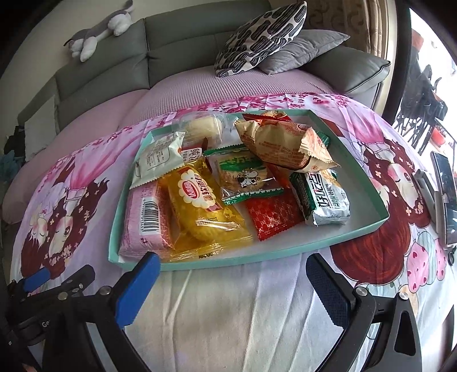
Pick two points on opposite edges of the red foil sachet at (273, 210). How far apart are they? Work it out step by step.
Physical size ≈ 3.8 cm
Opposite edges: (268, 196), (282, 231)
Size in pixels = sqrt((282 - 268)^2 + (231 - 196)^2) = 38 px
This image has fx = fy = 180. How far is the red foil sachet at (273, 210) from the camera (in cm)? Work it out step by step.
Depth = focal length * physical size / size in pixels = 180 * 3.8 / 38 = 18.0 cm
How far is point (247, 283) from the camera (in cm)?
14.3
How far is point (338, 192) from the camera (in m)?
0.154
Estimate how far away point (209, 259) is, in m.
0.155
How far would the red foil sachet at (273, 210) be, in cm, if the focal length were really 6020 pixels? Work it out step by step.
Depth = focal length * physical size / size in pixels = 6020 * 3.8 / 38 = 602.0 cm
